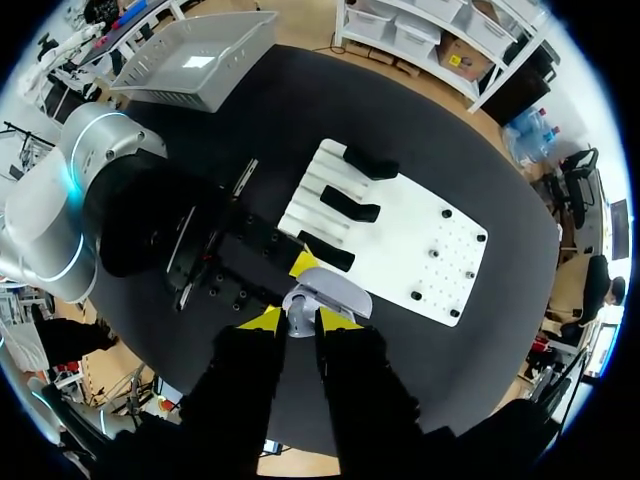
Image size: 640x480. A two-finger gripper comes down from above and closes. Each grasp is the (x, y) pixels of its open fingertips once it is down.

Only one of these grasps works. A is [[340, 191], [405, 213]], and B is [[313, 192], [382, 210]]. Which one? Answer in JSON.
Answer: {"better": "B", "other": "slips"}

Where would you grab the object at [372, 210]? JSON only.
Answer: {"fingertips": [[339, 224], [353, 192]]}

